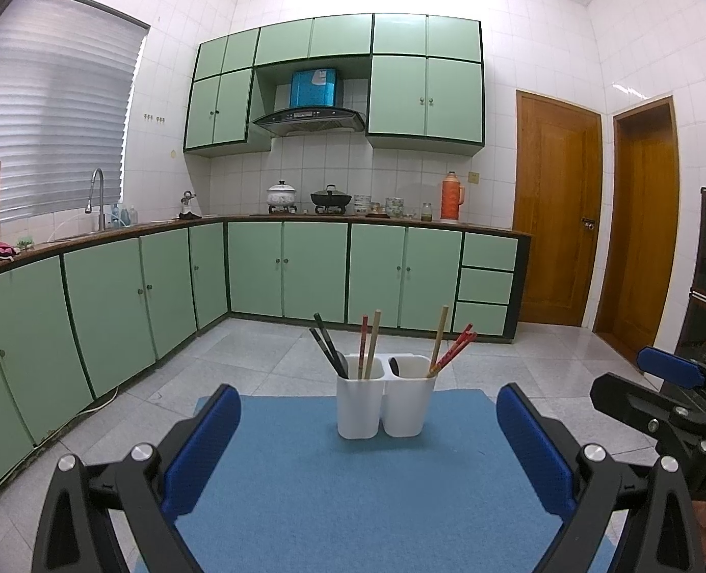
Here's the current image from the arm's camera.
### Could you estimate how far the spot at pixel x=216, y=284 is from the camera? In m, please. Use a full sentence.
The range from the camera to the spot at pixel x=216, y=284 is 2.14 m.

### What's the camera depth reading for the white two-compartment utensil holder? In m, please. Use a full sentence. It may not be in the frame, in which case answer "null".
The distance from the camera to the white two-compartment utensil holder is 0.45 m.

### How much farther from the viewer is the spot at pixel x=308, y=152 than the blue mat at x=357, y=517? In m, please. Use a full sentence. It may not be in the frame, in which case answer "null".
From the camera, the spot at pixel x=308, y=152 is more distant than the blue mat at x=357, y=517 by 2.17 m.

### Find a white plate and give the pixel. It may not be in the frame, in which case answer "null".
null

